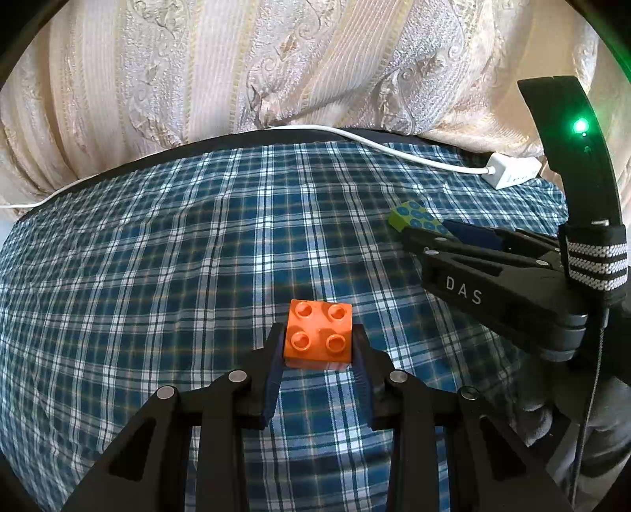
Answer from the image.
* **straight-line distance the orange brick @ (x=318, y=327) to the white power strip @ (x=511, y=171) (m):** 0.326
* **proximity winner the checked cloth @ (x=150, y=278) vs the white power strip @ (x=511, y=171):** checked cloth
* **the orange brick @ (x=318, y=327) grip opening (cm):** 3.1
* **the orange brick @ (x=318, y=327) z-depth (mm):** 112
